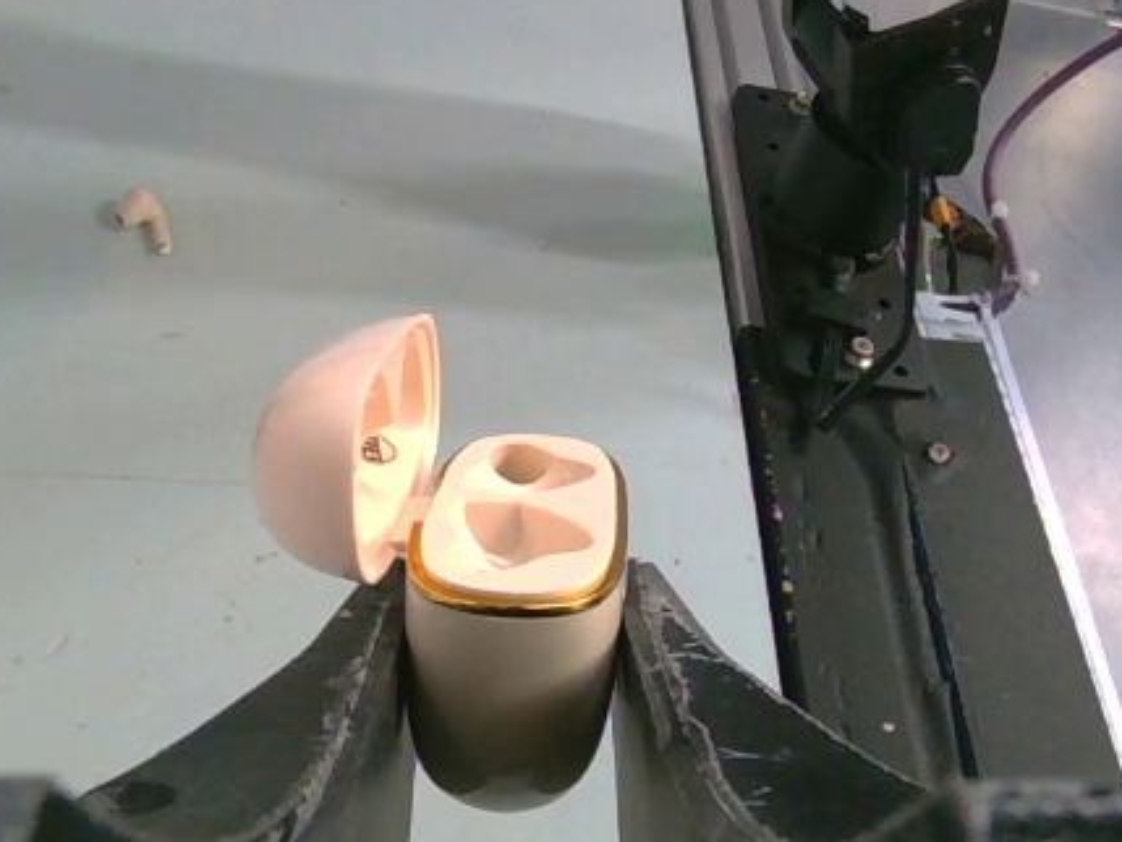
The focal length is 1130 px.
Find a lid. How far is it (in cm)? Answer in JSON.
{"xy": [346, 424], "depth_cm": 11.0}
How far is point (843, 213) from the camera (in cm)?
49.5
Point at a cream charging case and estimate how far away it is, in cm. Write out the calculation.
Location: (500, 521)
Edges: (338, 340), (599, 738)
Size in pixels = sqrt((599 - 338)**2 + (738 - 340)**2) = 476 px
True size ~ 5.0 cm
Distance from the camera = focal length * true size / size in pixels = 1130 * 5.0 / 476 = 11.9 cm
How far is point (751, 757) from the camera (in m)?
0.08
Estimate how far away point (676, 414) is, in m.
0.46
